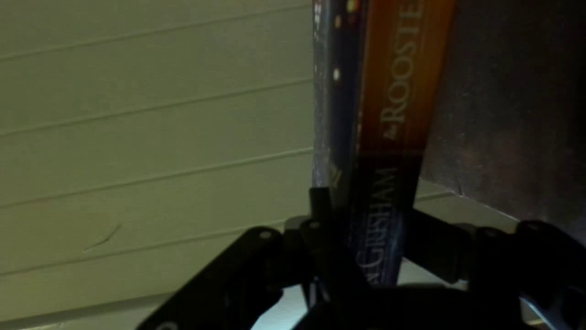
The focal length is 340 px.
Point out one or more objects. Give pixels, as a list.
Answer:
- pale panelled wall [151, 114]
- Grisham book [382, 138]

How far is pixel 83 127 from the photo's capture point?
0.362 meters
